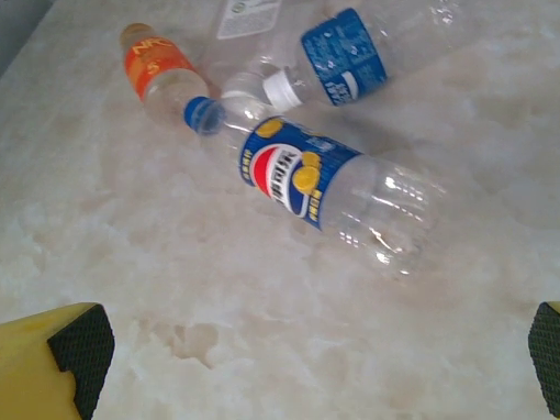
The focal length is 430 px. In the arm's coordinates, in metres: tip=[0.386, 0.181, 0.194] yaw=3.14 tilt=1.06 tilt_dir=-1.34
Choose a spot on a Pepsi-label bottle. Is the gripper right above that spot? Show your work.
Pepsi-label bottle: at (320, 190)
Where the gripper would land: (448, 389)
Error right in the image: about -0.049 m
Error up in the image: about 0.103 m
Image right, in the arm's axes = (cos(yaw), sin(yaw)) = (cos(3.14), sin(3.14)) = (-1.000, 0.002)
Image up, in the arm's axes = (-sin(yaw), cos(yaw)) = (-0.002, -1.000)
Move = error right * image right + error up * image up = -0.049 * (-1.000, 0.002) + 0.103 * (-0.002, -1.000) = (0.049, -0.103) m
Goal = tip + move = (0.386, 0.181) + (0.049, -0.103) = (0.435, 0.078) m
Length of the move = sqrt(0.049^2 + (-0.103)^2) = 0.114 m
Lined up (within 0.02 m)? 0.114 >= 0.02, so no
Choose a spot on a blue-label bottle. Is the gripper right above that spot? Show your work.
Blue-label bottle: at (353, 56)
Where the gripper would land: (448, 389)
Error right in the image: about -0.023 m
Error up in the image: about 0.206 m
Image right, in the arm's axes = (cos(yaw), sin(yaw)) = (cos(3.14), sin(3.14)) = (-1.000, 0.002)
Image up, in the arm's axes = (-sin(yaw), cos(yaw)) = (-0.002, -1.000)
Move = error right * image right + error up * image up = -0.023 * (-1.000, 0.002) + 0.206 * (-0.002, -1.000) = (0.023, -0.206) m
Goal = tip + move = (0.386, 0.181) + (0.023, -0.206) = (0.409, -0.025) m
Length of the move = sqrt(0.023^2 + (-0.206)^2) = 0.207 m
Lined up (within 0.02 m)? 0.207 >= 0.02, so no
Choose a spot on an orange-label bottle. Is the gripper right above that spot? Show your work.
Orange-label bottle: at (155, 73)
Where the gripper would land: (448, 389)
Error right in the image: about -0.196 m
Error up in the image: about 0.244 m
Image right, in the arm's axes = (cos(yaw), sin(yaw)) = (cos(3.14), sin(3.14)) = (-1.000, 0.002)
Image up, in the arm's axes = (-sin(yaw), cos(yaw)) = (-0.002, -1.000)
Move = error right * image right + error up * image up = -0.196 * (-1.000, 0.002) + 0.244 * (-0.002, -1.000) = (0.196, -0.244) m
Goal = tip + move = (0.386, 0.181) + (0.196, -0.244) = (0.582, -0.063) m
Length of the move = sqrt(0.196^2 + (-0.244)^2) = 0.313 m
Lined up (within 0.02 m)? 0.313 >= 0.02, so no
